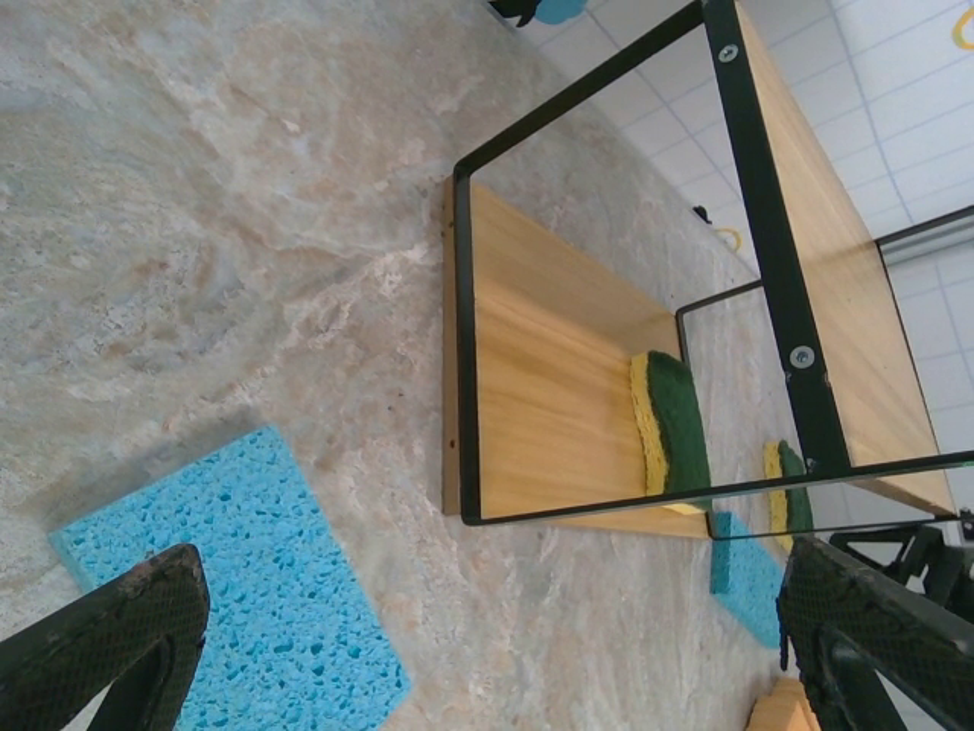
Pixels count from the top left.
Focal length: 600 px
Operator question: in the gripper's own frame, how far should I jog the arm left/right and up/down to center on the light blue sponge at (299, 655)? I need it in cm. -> 6.6 cm to the left and 11.0 cm down
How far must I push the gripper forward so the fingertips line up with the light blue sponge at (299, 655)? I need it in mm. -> 67 mm
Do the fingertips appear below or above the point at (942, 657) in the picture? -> above
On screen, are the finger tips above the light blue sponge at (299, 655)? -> yes
